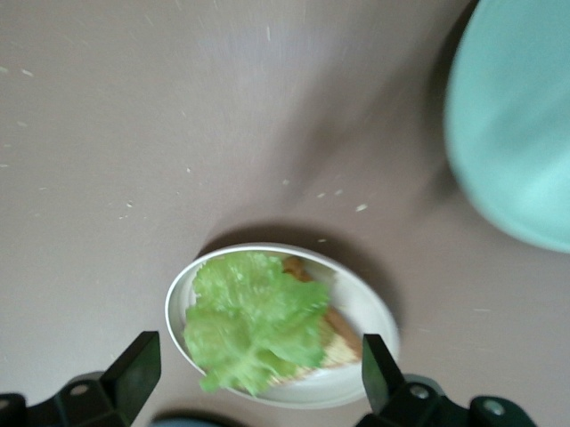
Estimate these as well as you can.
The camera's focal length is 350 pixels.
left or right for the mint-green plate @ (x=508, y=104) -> right
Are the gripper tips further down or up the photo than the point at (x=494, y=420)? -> up
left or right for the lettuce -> left
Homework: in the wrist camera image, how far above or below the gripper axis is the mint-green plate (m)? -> up: 0.118 m
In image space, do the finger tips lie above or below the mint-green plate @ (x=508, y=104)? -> below
